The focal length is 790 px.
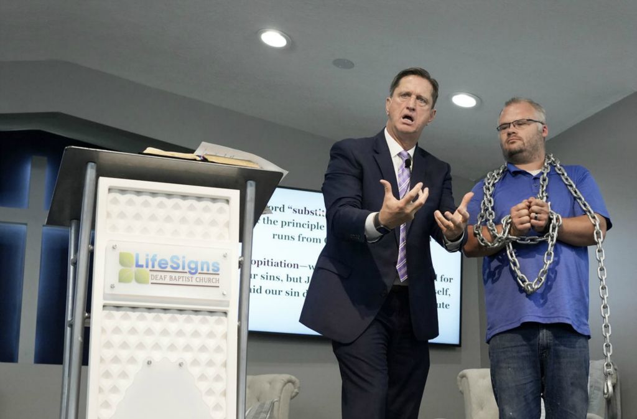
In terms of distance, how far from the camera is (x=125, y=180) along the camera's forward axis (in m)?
2.01

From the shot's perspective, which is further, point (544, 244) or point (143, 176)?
point (544, 244)

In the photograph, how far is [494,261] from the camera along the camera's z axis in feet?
8.76

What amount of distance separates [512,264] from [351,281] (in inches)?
21.5

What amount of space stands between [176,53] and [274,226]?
1483 millimetres

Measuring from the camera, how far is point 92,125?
6.05 metres

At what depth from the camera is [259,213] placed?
2.37 m

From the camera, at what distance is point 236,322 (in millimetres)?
2010

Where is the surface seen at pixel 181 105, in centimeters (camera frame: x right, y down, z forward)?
(-108, -82, 623)

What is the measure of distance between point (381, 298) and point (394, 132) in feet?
2.06

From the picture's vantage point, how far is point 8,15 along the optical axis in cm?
529

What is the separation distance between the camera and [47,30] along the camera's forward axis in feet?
18.2

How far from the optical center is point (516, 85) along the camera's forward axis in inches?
205

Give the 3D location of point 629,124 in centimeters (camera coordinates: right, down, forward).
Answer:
(198, -54, 503)

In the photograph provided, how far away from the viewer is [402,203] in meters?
2.22

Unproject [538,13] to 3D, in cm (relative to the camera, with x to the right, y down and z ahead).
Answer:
(121, -108, 435)

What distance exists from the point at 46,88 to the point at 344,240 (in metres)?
4.23

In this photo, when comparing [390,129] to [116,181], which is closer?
[116,181]

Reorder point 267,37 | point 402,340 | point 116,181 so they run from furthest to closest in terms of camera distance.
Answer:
point 267,37 → point 402,340 → point 116,181

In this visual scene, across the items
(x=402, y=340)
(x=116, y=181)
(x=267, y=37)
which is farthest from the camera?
(x=267, y=37)

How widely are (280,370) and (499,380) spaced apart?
12.0 feet

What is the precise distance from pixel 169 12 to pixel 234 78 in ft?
2.79

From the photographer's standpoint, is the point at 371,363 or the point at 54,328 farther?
the point at 54,328
